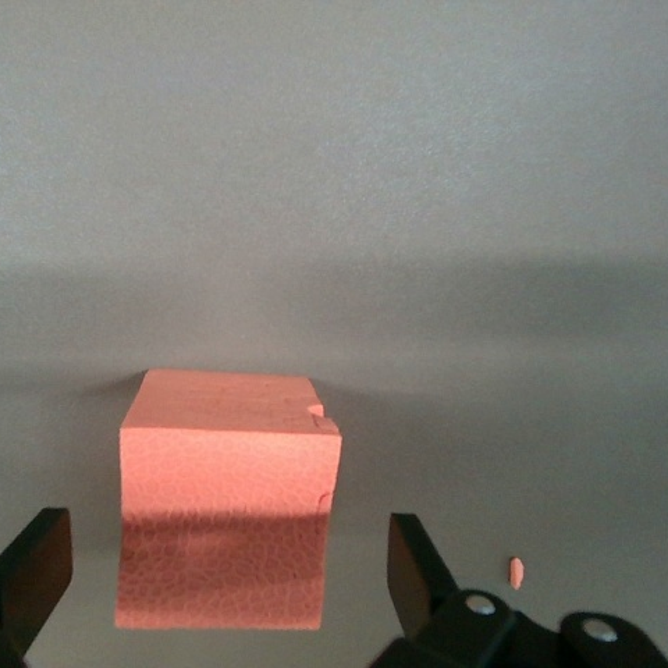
How long would the red-pink block be if I held it up to a ruler?
A: 0.123 metres B: 0.078 metres
B
Give your best guess for how wide the red-pink block is.
A: 0.081 metres B: 0.053 metres
B
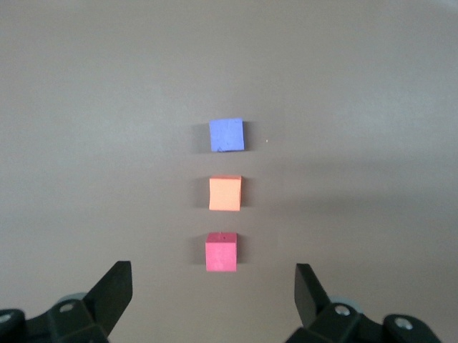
Give your best guess for how wide the purple-blue cube is.
A: 0.042 metres B: 0.061 metres C: 0.090 metres D: 0.133 metres
B
